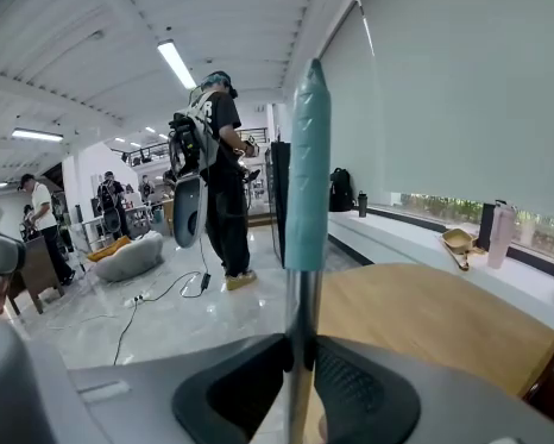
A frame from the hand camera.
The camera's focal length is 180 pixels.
How much deeper does the spot at pixel (x=413, y=219) sit in the image than the teal grip at (x=307, y=173) in cm?
~99.5 cm.
Q: distance between the teal grip at (x=307, y=173) and the broom at (x=297, y=342) in cm?
~9.1 cm.
Which of the broom at (x=297, y=342) or the spot at pixel (x=207, y=268) is the shorter distance from the camera?
The broom at (x=297, y=342).
Guess how far the spot at pixel (x=144, y=312) is from the lens. (Unit: cm)
~108.6 cm.
Work out which of the spot at pixel (x=379, y=292) and the spot at pixel (x=158, y=225) is closer to the camera.
The spot at pixel (x=379, y=292).
